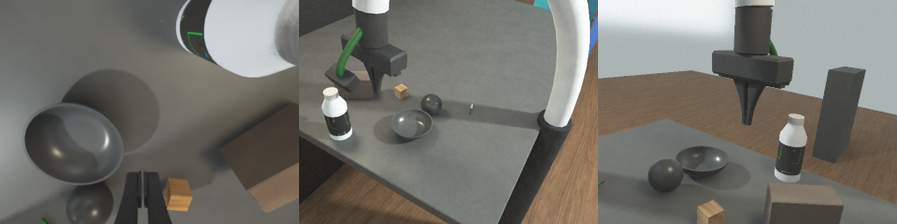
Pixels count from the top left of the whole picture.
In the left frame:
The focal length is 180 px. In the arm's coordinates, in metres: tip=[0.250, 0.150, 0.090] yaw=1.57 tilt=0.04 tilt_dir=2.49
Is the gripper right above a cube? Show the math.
Cube: pixel (177, 195)
Where the gripper would land: (139, 100)
Offset right in the picture ~ 0.046 m
Offset up in the picture ~ -0.116 m
Picture right, in the arm's axes = (cos(yaw), sin(yaw)) = (cos(1.57), sin(1.57)) = (0.001, 1.000)
Picture up, in the arm's axes = (-sin(yaw), cos(yaw)) = (-1.000, 0.001)
Move = offset right * picture right + offset up * picture up = 0.046 * (0.001, 1.000) + (-0.116) * (-1.000, 0.001) = (0.116, 0.046) m
Target = tip + move = (0.250, 0.150) + (0.116, 0.046) = (0.366, 0.196) m
Length of the move = sqrt(0.116**2 + 0.046**2) = 0.125 m
Lined up (within 0.02 m)? 0.125 >= 0.02, so no
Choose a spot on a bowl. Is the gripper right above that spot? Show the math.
Bowl: pixel (73, 143)
Where the gripper would land: (139, 100)
Offset right in the picture ~ -0.079 m
Offset up in the picture ~ -0.052 m
Picture right, in the arm's axes = (cos(yaw), sin(yaw)) = (cos(1.57), sin(1.57)) = (0.001, 1.000)
Picture up, in the arm's axes = (-sin(yaw), cos(yaw)) = (-1.000, 0.001)
Move = offset right * picture right + offset up * picture up = -0.079 * (0.001, 1.000) + (-0.052) * (-1.000, 0.001) = (0.052, -0.079) m
Target = tip + move = (0.250, 0.150) + (0.052, -0.079) = (0.302, 0.071) m
Length of the move = sqrt(0.052**2 + (-0.079)**2) = 0.095 m
Lined up (within 0.02 m)? 0.095 >= 0.02, so no
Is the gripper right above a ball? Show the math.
Ball: pixel (89, 204)
Where the gripper would land: (139, 100)
Offset right in the picture ~ -0.056 m
Offset up in the picture ~ -0.105 m
Picture right, in the arm's axes = (cos(yaw), sin(yaw)) = (cos(1.57), sin(1.57)) = (0.001, 1.000)
Picture up, in the arm's axes = (-sin(yaw), cos(yaw)) = (-1.000, 0.001)
Move = offset right * picture right + offset up * picture up = -0.056 * (0.001, 1.000) + (-0.105) * (-1.000, 0.001) = (0.105, -0.056) m
Target = tip + move = (0.250, 0.150) + (0.105, -0.056) = (0.355, 0.094) m
Length of the move = sqrt(0.105**2 + (-0.056)**2) = 0.119 m
Lined up (within 0.02 m)? 0.119 >= 0.02, so no
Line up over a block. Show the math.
Block: pixel (286, 156)
Where the gripper would land: (139, 100)
Offset right in the picture ~ 0.133 m
Offset up in the picture ~ -0.036 m
Picture right, in the arm's axes = (cos(yaw), sin(yaw)) = (cos(1.57), sin(1.57)) = (0.001, 1.000)
Picture up, in the arm's axes = (-sin(yaw), cos(yaw)) = (-1.000, 0.001)
Move = offset right * picture right + offset up * picture up = 0.133 * (0.001, 1.000) + (-0.036) * (-1.000, 0.001) = (0.036, 0.133) m
Target = tip + move = (0.250, 0.150) + (0.036, 0.133) = (0.286, 0.283) m
Length of the move = sqrt(0.036**2 + 0.133**2) = 0.138 m
Lined up before moving (within 0.02 m)? 0.138 >= 0.02, so no
